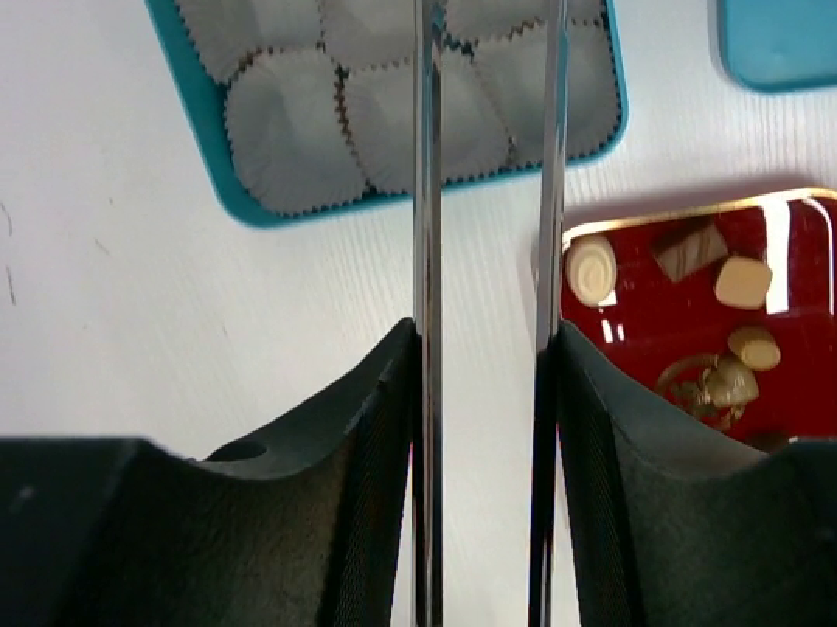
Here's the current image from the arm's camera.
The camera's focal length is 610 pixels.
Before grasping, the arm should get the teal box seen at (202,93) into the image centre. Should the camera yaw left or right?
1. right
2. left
2.

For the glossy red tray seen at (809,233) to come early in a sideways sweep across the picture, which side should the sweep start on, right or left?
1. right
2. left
1.

